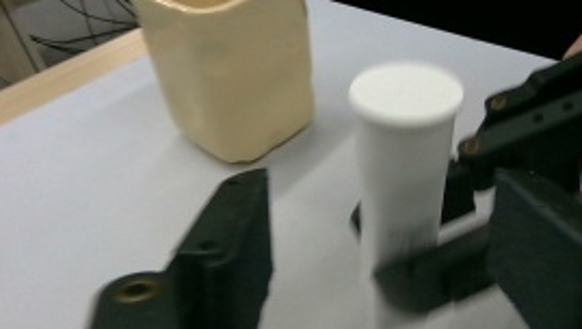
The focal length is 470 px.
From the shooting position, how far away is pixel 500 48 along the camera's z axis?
41.2 centimetres

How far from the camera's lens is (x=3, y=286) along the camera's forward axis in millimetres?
272

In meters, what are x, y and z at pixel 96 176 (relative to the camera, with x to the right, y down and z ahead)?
(-0.131, 0.008, 0.336)

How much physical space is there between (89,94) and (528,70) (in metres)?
0.37

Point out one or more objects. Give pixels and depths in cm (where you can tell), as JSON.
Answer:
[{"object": "tube", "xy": [405, 161]}, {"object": "cream square cup", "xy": [226, 50], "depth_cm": 26.1}]

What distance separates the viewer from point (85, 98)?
41.4 cm

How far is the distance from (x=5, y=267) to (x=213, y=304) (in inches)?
10.16

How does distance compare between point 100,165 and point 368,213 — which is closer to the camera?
point 368,213

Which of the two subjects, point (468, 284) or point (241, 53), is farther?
point (241, 53)

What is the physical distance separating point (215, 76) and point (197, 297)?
209 millimetres

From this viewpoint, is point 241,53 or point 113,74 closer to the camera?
point 241,53

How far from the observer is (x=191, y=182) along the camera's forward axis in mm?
320

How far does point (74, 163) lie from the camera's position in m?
0.35

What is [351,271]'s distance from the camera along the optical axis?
0.25m

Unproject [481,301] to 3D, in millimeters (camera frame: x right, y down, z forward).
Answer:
(96, 70, 227)

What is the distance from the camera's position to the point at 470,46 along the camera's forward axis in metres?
0.42

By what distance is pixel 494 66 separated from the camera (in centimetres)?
39.1

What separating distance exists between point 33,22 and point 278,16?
2245mm
